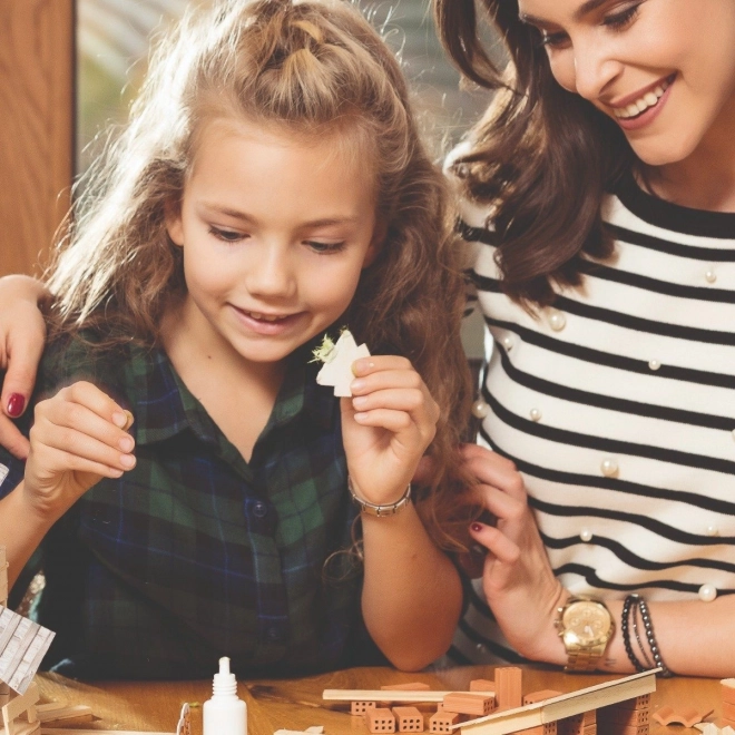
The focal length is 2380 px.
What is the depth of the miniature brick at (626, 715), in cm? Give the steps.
Edge pixels: (597, 714), (649, 713)
True size ≈ 2.9 cm
Size in the image = sqrt((649 - 597)^2 + (714 - 713)^2) = 52 px
Depth = focal length * true size / size in the image = 2380 * 2.9 / 52 = 132.7 cm
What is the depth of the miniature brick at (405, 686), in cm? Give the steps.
Edge pixels: (380, 687), (429, 686)
True size ≈ 2.9 cm
Size in the image = sqrt((429 - 380)^2 + (687 - 686)^2) = 49 px
Depth = focal length * true size / size in the image = 2380 * 2.9 / 49 = 140.9 cm
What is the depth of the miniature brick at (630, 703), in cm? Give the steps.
Edge pixels: (612, 705), (650, 705)
True size ≈ 2.1 cm
Size in the image = 650 - 612 = 38 px
Depth = focal length * true size / size in the image = 2380 * 2.1 / 38 = 131.5 cm
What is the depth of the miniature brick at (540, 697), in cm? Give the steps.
Edge pixels: (523, 702), (562, 693)
True size ≈ 2.4 cm
Size in the image = sqrt((562 - 523)^2 + (702 - 693)^2) = 40 px
Depth = focal length * true size / size in the image = 2380 * 2.4 / 40 = 142.8 cm
